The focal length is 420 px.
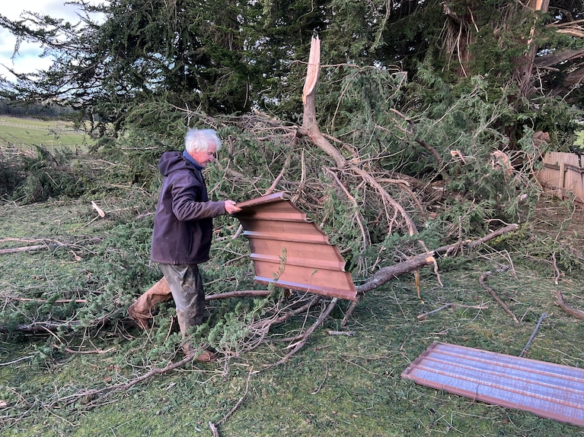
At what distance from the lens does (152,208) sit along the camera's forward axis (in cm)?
675

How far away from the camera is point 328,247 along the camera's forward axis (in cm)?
281

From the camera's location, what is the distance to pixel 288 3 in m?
9.20

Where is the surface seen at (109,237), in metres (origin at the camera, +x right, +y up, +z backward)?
(-2.51, -0.26, -5.69)

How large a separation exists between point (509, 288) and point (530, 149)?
241 centimetres

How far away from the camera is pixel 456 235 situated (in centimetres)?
582

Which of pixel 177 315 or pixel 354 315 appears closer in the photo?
pixel 177 315

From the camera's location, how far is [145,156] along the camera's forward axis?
7.32 metres

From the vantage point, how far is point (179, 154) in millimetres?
2935

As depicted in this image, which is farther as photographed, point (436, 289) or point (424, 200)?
point (424, 200)

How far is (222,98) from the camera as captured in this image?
10670mm

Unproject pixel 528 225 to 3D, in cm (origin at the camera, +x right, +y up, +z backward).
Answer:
(321, -9, -570)

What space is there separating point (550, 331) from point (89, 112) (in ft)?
39.4

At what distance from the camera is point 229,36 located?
1060cm

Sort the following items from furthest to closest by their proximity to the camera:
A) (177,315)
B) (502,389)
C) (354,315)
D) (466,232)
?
(466,232)
(354,315)
(177,315)
(502,389)

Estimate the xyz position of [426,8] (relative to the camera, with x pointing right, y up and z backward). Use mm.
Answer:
(2871, 4479, -8897)

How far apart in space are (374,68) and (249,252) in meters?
3.75

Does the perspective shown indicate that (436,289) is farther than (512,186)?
No

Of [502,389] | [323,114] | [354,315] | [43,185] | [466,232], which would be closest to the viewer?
[502,389]

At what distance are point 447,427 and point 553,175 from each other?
8470 millimetres

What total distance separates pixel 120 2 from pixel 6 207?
19.7 ft

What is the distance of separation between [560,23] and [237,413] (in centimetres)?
1110

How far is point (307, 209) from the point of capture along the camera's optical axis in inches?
234
